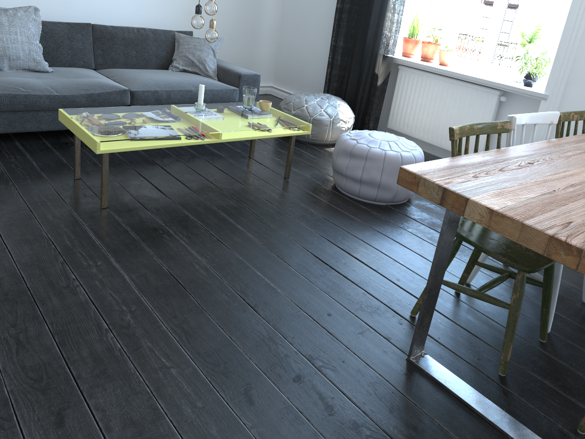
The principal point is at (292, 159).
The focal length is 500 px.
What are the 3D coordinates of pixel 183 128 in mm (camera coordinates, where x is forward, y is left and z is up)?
(11098, 2401, 675)

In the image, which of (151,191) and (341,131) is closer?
(151,191)

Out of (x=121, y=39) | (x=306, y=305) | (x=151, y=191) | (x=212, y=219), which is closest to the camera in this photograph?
(x=306, y=305)

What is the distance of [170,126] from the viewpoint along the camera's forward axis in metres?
11.1

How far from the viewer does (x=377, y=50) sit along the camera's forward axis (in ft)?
15.1

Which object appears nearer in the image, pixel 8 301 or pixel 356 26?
pixel 8 301

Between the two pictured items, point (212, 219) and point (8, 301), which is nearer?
point (8, 301)

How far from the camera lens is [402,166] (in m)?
1.66

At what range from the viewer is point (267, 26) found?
18.7 ft

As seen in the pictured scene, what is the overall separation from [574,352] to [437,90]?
2.67 metres

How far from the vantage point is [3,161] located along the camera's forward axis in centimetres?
302

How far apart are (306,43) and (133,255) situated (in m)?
3.75

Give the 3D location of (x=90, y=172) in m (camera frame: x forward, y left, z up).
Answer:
(3.04, 1.22, -0.08)

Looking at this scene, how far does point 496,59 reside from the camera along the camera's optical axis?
438 cm

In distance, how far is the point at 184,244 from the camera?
7.84 feet

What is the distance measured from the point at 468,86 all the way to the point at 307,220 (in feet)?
6.73

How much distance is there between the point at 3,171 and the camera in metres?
2.89

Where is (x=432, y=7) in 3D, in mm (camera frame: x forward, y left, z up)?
(4802, -1333, 1453)

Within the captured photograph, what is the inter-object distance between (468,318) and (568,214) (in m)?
0.86

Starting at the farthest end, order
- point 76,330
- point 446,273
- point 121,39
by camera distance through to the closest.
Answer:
point 121,39, point 446,273, point 76,330

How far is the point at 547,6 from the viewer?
4008 mm

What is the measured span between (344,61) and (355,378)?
11.8 feet

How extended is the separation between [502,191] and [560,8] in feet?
10.00
